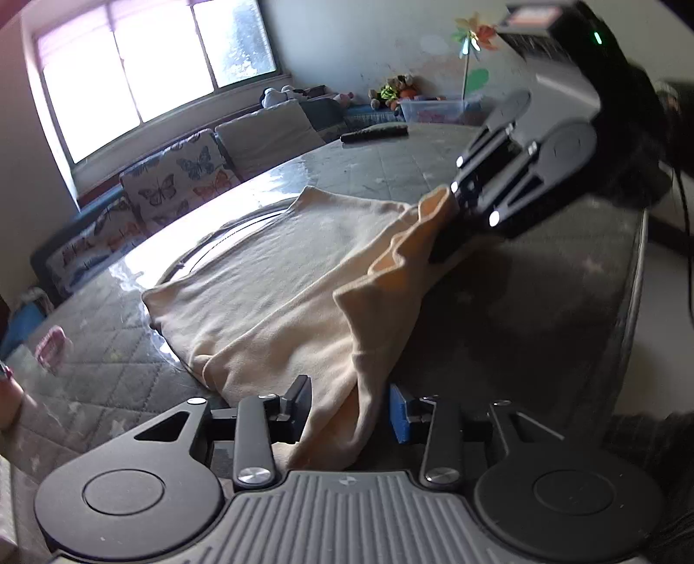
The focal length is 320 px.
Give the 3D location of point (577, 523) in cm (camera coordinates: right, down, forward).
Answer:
(4.2, 4.0, 3.7)

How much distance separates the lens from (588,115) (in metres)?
0.116

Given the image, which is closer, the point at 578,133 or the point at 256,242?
the point at 578,133

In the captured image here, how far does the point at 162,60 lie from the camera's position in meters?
1.773

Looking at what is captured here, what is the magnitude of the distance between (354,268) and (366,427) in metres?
0.140

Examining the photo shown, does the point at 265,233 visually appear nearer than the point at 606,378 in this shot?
No

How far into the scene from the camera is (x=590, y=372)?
15.9 cm

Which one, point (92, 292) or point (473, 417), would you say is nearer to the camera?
point (473, 417)

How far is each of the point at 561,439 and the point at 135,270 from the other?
0.565m

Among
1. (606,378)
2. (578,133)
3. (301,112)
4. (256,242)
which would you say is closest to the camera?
(578,133)

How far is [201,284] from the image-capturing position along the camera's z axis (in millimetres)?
343

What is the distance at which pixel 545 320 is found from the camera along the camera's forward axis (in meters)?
0.200

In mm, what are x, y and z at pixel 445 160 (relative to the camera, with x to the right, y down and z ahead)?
(161, -241, 483)

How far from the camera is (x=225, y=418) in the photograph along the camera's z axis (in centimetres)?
9.2

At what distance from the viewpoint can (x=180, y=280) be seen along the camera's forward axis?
353 millimetres

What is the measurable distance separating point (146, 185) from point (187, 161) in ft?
0.889

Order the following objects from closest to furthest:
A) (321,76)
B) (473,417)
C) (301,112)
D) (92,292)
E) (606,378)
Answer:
(473,417) → (606,378) → (92,292) → (301,112) → (321,76)

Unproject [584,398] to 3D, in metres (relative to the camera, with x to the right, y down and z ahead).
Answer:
(0.141, 0.056, 0.149)

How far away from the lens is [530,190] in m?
0.152

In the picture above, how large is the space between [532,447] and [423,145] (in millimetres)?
627

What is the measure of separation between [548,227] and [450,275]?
13.7 centimetres

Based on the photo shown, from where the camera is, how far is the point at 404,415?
99mm

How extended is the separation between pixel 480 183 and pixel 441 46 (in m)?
1.916
